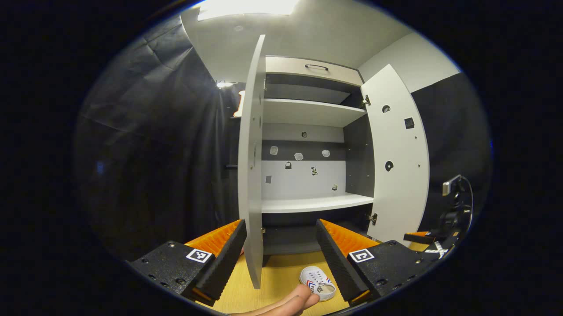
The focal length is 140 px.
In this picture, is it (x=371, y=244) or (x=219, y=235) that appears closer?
(x=371, y=244)

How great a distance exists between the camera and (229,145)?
961mm

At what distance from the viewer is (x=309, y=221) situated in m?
0.689

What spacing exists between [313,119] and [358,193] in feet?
1.620

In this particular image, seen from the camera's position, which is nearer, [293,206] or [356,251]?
[356,251]

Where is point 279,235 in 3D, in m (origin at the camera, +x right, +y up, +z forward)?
(-0.010, -0.383, 0.545)

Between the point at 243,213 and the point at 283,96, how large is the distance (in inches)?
29.40

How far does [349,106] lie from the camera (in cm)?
68.8

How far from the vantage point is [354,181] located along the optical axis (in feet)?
2.183

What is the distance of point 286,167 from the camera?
2.453ft

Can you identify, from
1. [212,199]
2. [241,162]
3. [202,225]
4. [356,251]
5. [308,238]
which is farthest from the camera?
[212,199]

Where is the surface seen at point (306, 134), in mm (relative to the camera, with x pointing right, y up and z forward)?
(139, 166, 775)

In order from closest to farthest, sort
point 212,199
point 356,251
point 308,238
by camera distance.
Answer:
point 356,251 → point 308,238 → point 212,199

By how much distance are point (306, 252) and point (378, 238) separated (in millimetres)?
295

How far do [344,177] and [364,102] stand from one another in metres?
0.492

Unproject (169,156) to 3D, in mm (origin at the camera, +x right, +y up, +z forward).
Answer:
(-525, 18, 503)

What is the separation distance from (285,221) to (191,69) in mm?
1166

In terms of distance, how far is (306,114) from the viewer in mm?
634

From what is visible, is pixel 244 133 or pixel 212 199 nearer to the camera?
pixel 244 133

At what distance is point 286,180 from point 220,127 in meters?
0.681

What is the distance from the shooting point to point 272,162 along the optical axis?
0.742 metres

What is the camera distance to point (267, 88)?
64.1 cm

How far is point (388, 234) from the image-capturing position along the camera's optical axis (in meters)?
0.327
